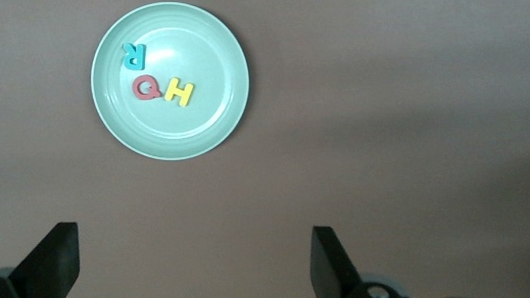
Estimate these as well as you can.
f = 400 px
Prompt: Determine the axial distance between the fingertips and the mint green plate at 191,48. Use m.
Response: 0.36 meters

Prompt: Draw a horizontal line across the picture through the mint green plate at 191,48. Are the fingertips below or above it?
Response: below

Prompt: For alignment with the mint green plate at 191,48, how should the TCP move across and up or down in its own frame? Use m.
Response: left: 0.03 meters, then up: 0.09 meters

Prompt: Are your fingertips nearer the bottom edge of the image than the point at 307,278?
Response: no

